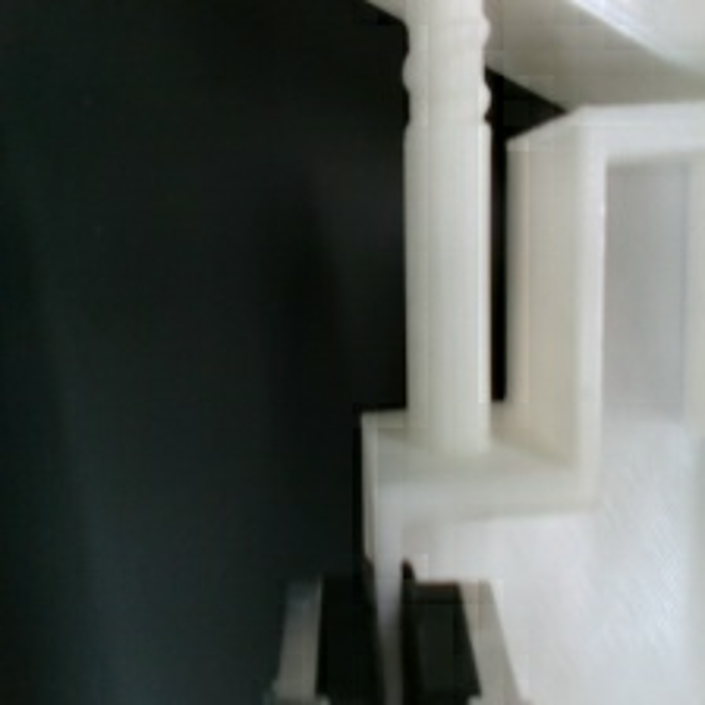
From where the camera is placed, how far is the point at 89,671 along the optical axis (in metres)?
0.121

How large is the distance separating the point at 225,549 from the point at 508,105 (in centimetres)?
10.0

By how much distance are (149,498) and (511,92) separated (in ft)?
0.363

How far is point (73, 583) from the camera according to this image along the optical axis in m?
0.120

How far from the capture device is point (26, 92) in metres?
0.115

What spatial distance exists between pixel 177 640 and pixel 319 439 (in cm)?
4.5

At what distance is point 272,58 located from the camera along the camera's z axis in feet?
0.407

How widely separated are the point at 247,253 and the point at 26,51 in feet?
0.183

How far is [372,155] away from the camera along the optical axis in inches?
5.05

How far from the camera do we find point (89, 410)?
0.120 meters

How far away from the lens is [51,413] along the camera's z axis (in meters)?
0.118

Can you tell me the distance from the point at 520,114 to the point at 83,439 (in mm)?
121

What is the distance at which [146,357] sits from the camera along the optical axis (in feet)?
0.398

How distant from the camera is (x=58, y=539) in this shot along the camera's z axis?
119mm

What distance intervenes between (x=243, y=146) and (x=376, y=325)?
0.042 meters

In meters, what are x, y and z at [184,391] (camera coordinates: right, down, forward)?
(-0.043, 0.006, 0.123)

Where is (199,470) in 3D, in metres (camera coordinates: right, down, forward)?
(-0.039, 0.017, 0.124)

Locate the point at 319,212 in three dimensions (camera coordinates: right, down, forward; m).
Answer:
(-0.010, -0.019, 0.126)
